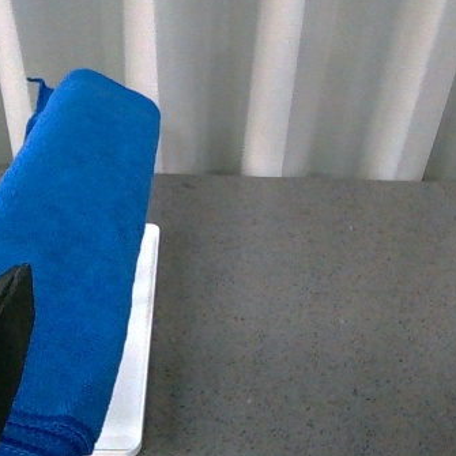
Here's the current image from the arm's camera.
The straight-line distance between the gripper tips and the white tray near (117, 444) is 32.3 centimeters.
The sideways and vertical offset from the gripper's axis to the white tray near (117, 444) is 6.6 centimeters left and 27.7 centimeters down.
